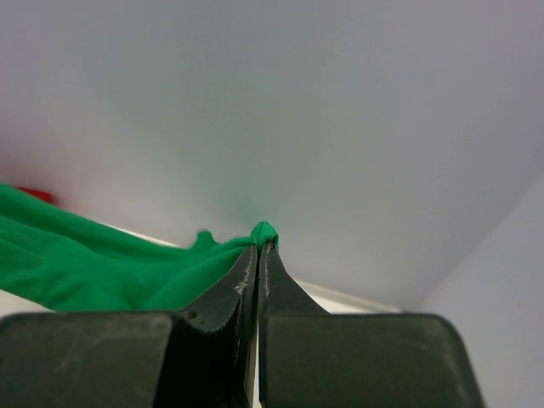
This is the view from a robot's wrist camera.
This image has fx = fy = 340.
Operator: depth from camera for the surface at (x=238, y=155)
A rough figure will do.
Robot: Roughly 25 inches.
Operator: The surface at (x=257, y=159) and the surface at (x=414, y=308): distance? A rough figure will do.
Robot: Best guess: 22 inches.
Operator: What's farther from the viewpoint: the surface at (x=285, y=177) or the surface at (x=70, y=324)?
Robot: It's the surface at (x=285, y=177).
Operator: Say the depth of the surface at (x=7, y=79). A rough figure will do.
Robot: Depth: 24 inches.
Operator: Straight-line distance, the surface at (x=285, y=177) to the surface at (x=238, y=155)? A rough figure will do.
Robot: Looks like 4 inches.
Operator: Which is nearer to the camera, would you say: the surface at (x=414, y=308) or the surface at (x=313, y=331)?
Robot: I'd say the surface at (x=313, y=331).
